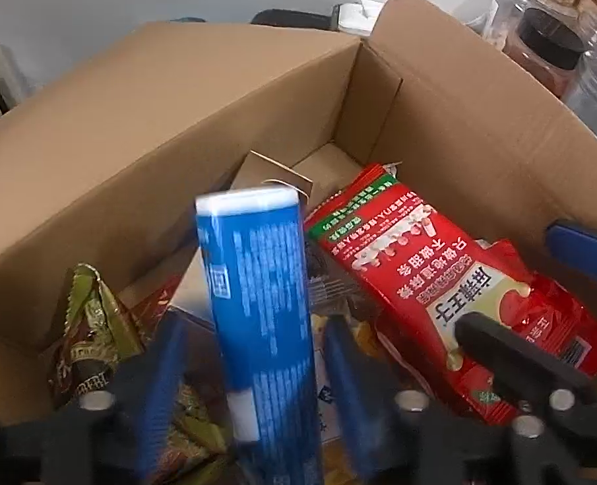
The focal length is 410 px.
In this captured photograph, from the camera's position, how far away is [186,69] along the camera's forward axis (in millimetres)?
209

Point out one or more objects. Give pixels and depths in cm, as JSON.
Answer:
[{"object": "green-brown pack", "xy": [94, 333], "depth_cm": 14.5}, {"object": "red bag", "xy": [450, 300], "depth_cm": 15.5}, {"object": "blue cylindrical snack tube", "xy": [265, 353], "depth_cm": 10.2}, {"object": "open cardboard box", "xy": [146, 142], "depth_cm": 15.3}]

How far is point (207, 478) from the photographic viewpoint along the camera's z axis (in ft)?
0.412

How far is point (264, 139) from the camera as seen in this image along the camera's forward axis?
194 millimetres

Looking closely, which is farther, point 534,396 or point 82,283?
point 82,283

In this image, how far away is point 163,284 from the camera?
19.2 centimetres

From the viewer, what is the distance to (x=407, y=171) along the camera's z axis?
0.731 feet

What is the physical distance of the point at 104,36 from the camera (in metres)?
0.446

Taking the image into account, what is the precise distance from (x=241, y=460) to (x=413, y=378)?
0.245 feet

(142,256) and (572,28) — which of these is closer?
(142,256)

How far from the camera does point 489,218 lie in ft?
0.647

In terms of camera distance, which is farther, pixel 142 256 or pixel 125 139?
pixel 142 256

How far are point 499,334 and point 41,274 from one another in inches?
6.67

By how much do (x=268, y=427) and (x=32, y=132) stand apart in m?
0.226

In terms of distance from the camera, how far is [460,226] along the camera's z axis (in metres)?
0.215

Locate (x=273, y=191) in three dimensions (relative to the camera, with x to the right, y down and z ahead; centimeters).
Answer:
(-0.6, -1.3, 9.9)

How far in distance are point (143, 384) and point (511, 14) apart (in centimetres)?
37.0

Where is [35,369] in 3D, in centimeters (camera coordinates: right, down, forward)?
(-12.8, 6.7, 16.4)
